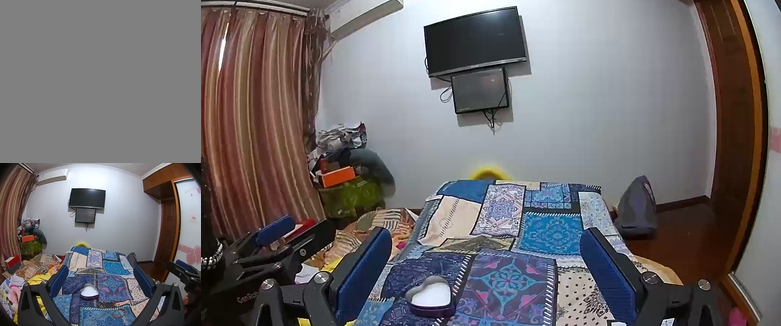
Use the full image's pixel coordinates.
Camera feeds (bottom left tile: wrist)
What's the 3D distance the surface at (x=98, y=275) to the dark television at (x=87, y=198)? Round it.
Straight-line distance, the surface at (x=98, y=275) to the dark television at (x=87, y=198): 143 centimeters.
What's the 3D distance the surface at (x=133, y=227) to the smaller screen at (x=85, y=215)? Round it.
Straight-line distance, the surface at (x=133, y=227) to the smaller screen at (x=85, y=215): 112 centimeters.
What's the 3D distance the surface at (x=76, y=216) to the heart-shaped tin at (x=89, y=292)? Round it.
Straight-line distance, the surface at (x=76, y=216) to the heart-shaped tin at (x=89, y=292): 139 centimeters.
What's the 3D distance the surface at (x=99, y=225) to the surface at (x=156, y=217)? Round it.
Straight-line distance, the surface at (x=99, y=225) to the surface at (x=156, y=217): 171 centimeters.
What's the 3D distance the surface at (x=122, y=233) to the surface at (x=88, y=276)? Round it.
Straight-line distance, the surface at (x=122, y=233) to the surface at (x=88, y=276): 142 centimeters.
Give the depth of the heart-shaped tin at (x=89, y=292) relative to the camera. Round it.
In this image, the depth of the heart-shaped tin at (x=89, y=292) is roughly 34 centimeters.
